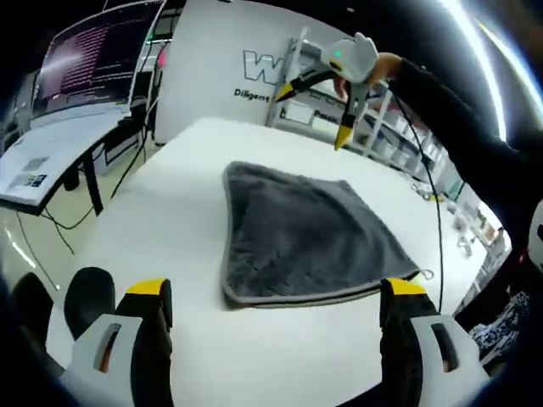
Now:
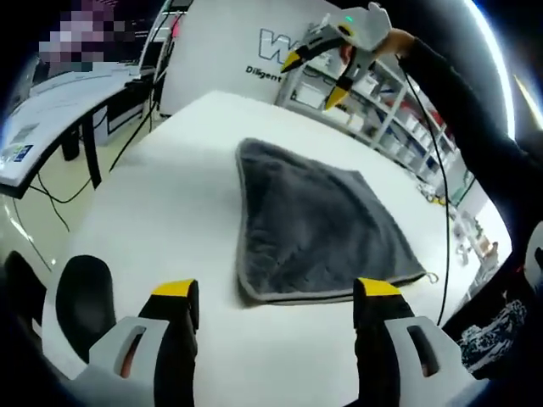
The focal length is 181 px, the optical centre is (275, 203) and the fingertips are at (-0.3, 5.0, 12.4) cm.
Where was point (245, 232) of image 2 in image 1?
[230, 245]
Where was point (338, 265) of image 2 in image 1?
[320, 270]
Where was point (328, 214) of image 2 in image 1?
[311, 223]
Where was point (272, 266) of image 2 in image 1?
[250, 271]
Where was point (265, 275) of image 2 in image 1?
[242, 279]
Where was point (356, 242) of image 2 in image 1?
[341, 248]
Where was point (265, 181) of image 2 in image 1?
[248, 199]
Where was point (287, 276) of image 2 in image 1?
[266, 282]
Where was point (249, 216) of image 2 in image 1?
[233, 231]
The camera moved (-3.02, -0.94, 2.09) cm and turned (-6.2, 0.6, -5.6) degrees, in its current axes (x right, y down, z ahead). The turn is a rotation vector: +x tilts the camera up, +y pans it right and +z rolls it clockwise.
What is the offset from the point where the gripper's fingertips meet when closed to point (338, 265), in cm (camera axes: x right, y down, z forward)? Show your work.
Match in image 1: (320, 270)
Lens distortion: too large to triangulate
Depth by eye ≈ 20.4 cm
Right of the camera ≈ 7.8 cm
Down from the camera ≈ 7.7 cm
Offset = (right, down, depth) − fingertips = (7.8, 7.7, 20.4) − (-0.3, 5.0, 12.4) = (8.1, 2.7, 8.0) cm
Would closing now pinch that exact spot? no
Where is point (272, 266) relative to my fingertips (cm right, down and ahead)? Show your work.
Match in image 1: (250, 271)
Lens distortion: small
Without the rotation = (250, 271) rotated by (6.2, -0.6, 5.6) degrees = (244, 247)
Disparity in x = 244 − 272 = -28 px
Pixels from centre = 244 − 275 = -31 px
Depth = (focal length × move right − pixels from centre × move ahead) ÷ disparity = (181 × (-3.02) − (-31) × 2.09) ÷ (-28) = (-546.62 − (-64.79)) ÷ (-28) = -481.83 ÷ (-28) = 17.2 cm
Right of the camera ≈ -0.2 cm
Down from the camera ≈ 6.3 cm
Offset = (right, down, depth) − fingertips = (-0.2, 6.3, 17.2) − (-0.3, 5.0, 12.4) = (0.1, 1.3, 4.8) cm
Would closing now pinch that exact spot? no
